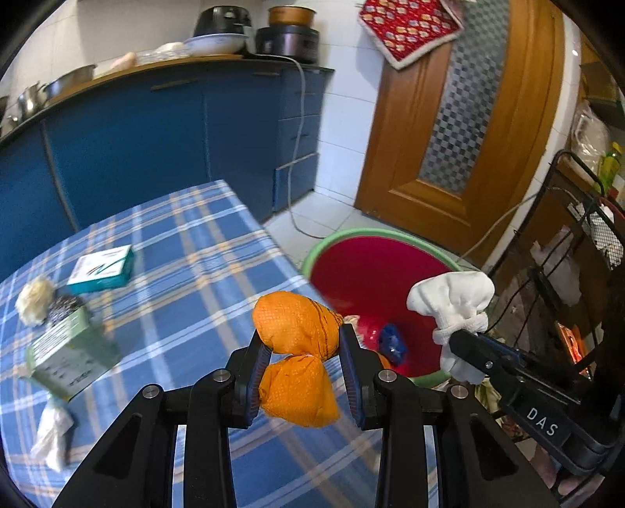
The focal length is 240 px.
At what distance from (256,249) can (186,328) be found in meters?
0.117

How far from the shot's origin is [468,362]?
4.79 inches

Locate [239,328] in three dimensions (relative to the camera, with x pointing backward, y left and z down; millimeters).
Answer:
(-195, 58, 53)

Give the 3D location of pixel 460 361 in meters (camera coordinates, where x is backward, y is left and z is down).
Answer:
(-0.135, -0.107, 0.066)

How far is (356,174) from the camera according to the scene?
1285 mm

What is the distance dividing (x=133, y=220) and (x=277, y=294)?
0.313 meters

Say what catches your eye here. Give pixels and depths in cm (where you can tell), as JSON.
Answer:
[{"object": "bin", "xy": [352, 266], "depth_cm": 38.6}, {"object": "green box", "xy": [72, 352]}, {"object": "teal-and-white box", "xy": [104, 270], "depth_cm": 19.4}, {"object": "blue plaid tablecloth", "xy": [203, 266], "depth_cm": 24.0}, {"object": "cream wad", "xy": [33, 299]}, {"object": "wooden door", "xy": [449, 129], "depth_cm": 82.7}]

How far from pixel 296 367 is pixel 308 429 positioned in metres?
0.089

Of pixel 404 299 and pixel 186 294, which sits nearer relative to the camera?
pixel 186 294

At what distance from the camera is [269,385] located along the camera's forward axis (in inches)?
3.54

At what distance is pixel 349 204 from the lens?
1.416 metres

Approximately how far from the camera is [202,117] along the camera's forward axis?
1.869ft

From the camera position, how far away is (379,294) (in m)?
0.445

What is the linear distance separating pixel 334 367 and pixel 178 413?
136mm

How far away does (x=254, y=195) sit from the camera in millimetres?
1007

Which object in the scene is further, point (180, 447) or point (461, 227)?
point (461, 227)

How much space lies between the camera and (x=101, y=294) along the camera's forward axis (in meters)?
0.195

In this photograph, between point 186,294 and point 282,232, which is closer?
point 186,294
